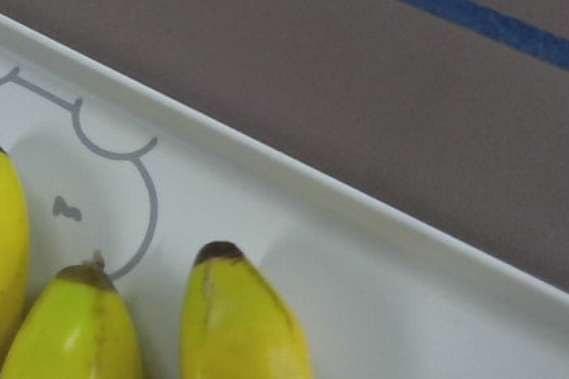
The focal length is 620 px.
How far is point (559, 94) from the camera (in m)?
0.188
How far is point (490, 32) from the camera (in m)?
0.196
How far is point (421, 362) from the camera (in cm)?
17.1
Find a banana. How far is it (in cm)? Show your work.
Location: (246, 371)
Edge pixels: (180, 347), (304, 340)
Apparent span = √((304 − 180)² + (347 − 340)²) = 124 px
Physical span ≈ 2.9 cm
Distance = focal length × physical span ÷ apparent span = 620 × 2.9 ÷ 124 = 14.5 cm
